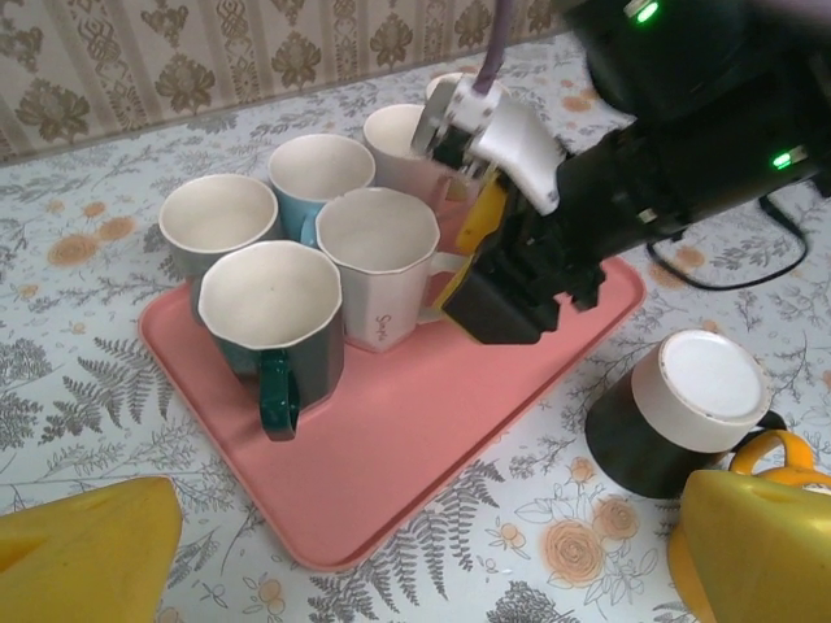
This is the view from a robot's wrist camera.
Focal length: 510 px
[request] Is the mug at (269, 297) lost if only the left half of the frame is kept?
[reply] No.
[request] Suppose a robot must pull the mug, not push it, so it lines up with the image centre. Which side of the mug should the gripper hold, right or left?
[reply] Right.
